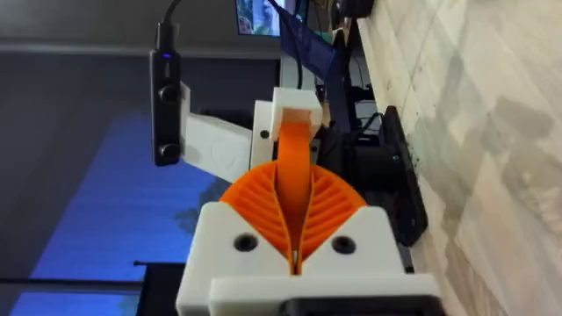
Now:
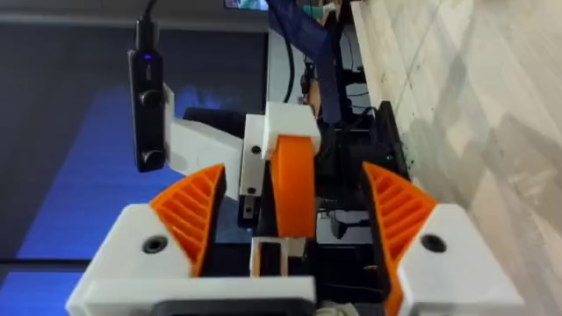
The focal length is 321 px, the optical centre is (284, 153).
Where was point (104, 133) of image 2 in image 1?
[120, 156]
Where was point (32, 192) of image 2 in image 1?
[49, 213]
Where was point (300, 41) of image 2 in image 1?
[310, 61]
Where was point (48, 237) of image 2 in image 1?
[63, 257]
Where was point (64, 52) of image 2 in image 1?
[87, 79]
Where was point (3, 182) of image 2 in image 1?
[22, 202]
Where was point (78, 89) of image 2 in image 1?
[98, 114]
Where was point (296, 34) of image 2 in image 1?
[306, 54]
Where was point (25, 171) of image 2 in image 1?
[44, 192]
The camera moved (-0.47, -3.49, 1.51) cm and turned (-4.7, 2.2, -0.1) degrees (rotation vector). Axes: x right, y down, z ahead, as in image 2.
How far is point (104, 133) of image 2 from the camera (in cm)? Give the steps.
Same point in image 1: (120, 156)
Lens distortion: small
With the camera's turn undone = (120, 156) rotated by (4.7, -2.2, 0.1) degrees = (104, 129)
Disparity in y = 129 - 133 = -4 px, too small to triangulate
Depth by eye: about 262.4 cm
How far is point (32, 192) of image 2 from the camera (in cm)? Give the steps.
Same point in image 1: (49, 213)
Lens distortion: small
With the camera's turn undone = (49, 213) rotated by (4.7, -2.2, 0.1) degrees = (32, 187)
Disparity in y = 187 - 192 = -5 px, too small to triangulate
Depth by eye: about 237.0 cm
